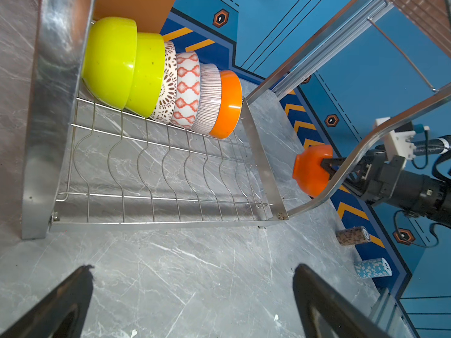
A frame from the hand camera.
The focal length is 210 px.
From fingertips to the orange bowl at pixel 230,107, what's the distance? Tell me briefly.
Measured from the fingertips, the orange bowl at pixel 230,107 is 10.9 in away.
